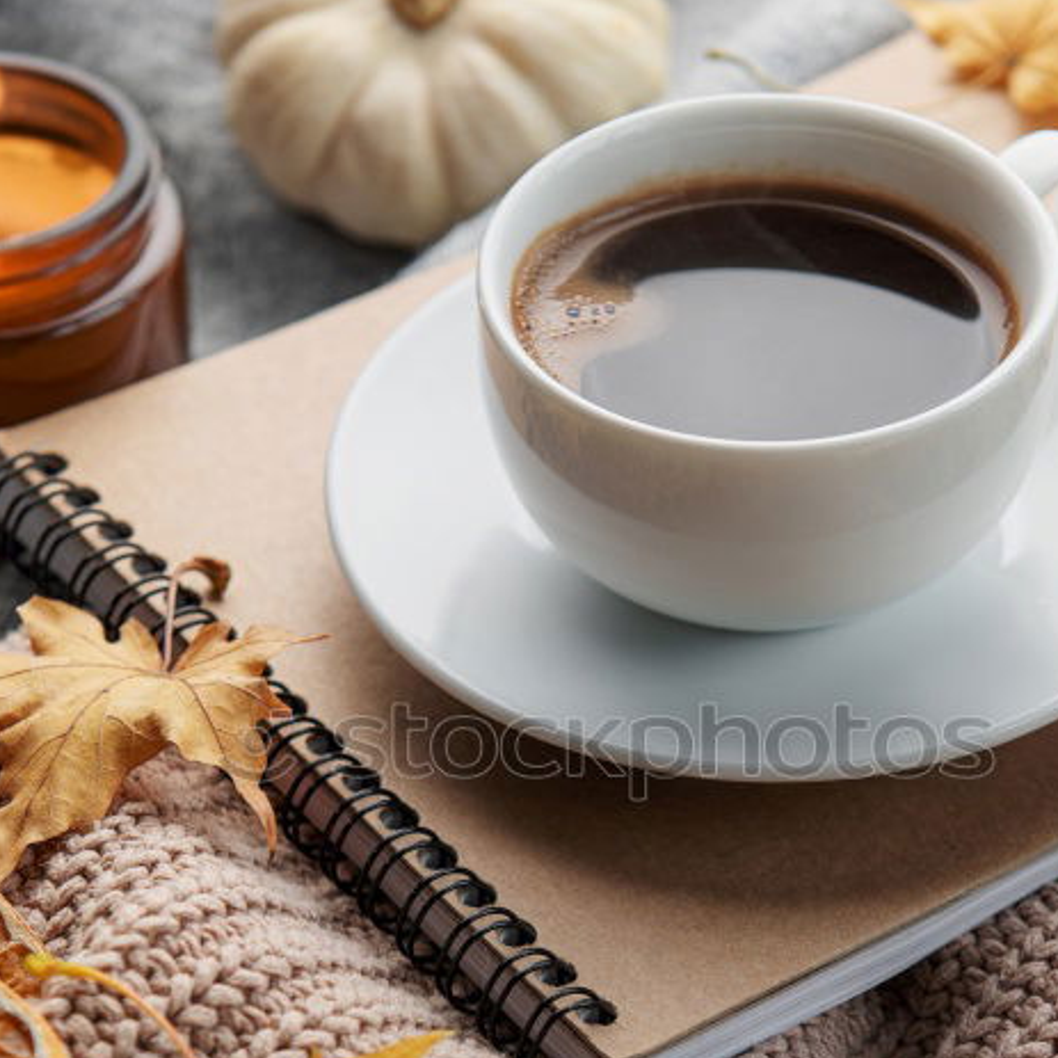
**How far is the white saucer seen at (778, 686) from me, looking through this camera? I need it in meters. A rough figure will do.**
0.58 m

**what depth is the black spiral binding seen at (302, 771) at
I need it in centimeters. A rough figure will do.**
59 cm

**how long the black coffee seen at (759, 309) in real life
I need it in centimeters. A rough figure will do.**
8 cm

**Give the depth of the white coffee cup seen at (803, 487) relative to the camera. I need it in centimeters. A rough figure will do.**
54 cm

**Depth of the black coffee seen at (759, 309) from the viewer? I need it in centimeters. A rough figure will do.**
59 cm

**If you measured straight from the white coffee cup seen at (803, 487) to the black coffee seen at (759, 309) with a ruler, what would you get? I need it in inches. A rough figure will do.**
2 in

